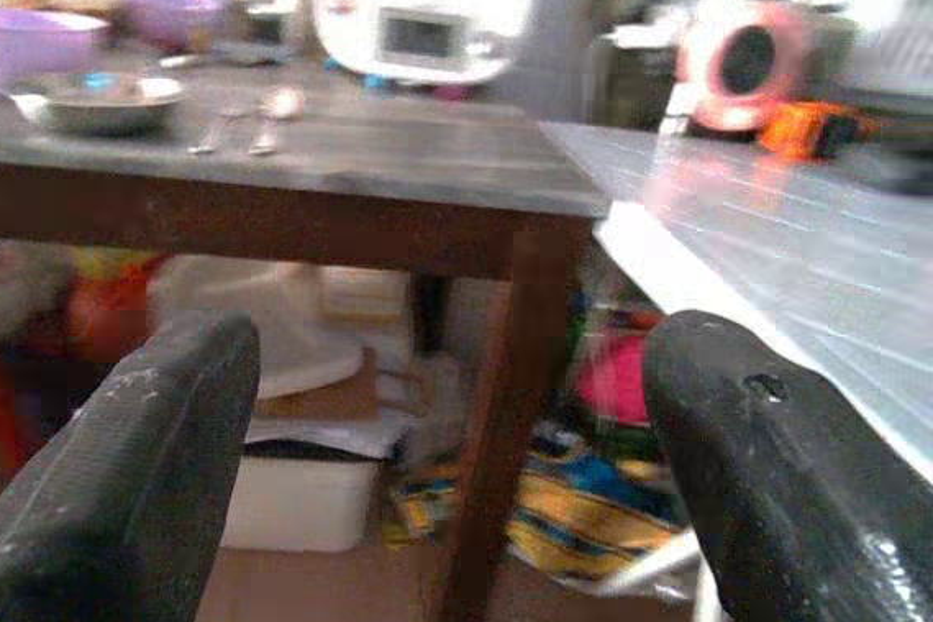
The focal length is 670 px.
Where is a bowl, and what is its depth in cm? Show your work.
Pixel: (166, 13)
Endpoints: (129, 11), (218, 23)
Apparent size = √((218 - 129)² + (23 - 11)²) = 90 px
Physical size ≈ 11.2 cm
Depth = focal length · physical size / apparent size = 670 · 11.2 / 90 = 83.4 cm
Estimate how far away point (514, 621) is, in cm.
96.5
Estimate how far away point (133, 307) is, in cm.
105.8
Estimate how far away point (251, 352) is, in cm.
9.7
